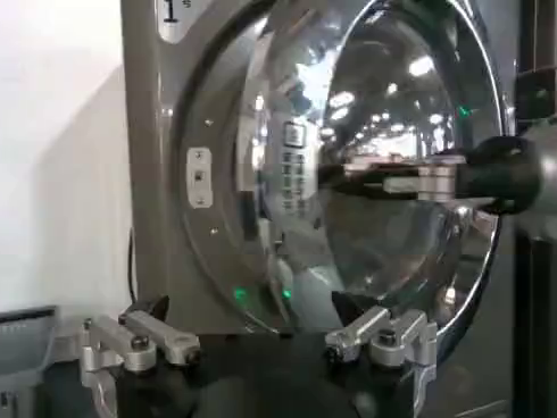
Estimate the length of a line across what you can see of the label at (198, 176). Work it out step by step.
Real size: about 8.4 cm
Endpoints: (198, 147), (200, 208)
Size in pixels = sqrt((200 - 198)^2 + (208 - 147)^2) = 61 px
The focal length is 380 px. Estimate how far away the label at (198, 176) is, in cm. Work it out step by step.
Depth = focal length * real size / size in pixels = 380 * 8.4 / 61 = 52.3 cm
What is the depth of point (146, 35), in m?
0.486
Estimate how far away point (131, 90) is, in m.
0.503
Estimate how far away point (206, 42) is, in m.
0.501
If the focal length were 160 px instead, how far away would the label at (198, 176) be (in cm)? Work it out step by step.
Depth = focal length * real size / size in pixels = 160 * 8.4 / 61 = 22.0 cm
